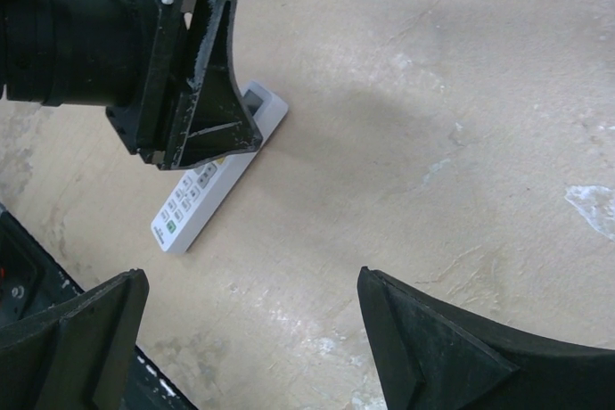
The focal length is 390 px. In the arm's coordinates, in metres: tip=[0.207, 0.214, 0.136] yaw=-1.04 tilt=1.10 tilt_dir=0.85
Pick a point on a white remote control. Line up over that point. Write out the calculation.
White remote control: pixel (198, 195)
Where the gripper would land: (355, 273)
Gap right in the image ≈ -0.112 m
Gap up in the image ≈ 0.060 m
Image right, in the arm's axes = (cos(yaw), sin(yaw)) = (cos(-1.04), sin(-1.04)) = (0.506, -0.862)
Image up, in the arm's axes = (-sin(yaw), cos(yaw)) = (0.862, 0.506)
Move = gap right × image right + gap up × image up = -0.112 × (0.506, -0.862) + 0.060 × (0.862, 0.506) = (-0.005, 0.127) m
Target = tip + move = (0.207, 0.214) + (-0.005, 0.127) = (0.202, 0.341) m
Distance to move = √((-0.005)² + 0.127²) = 0.127 m
Lined up before moving (within 0.02 m)? 0.127 ≥ 0.02, so no
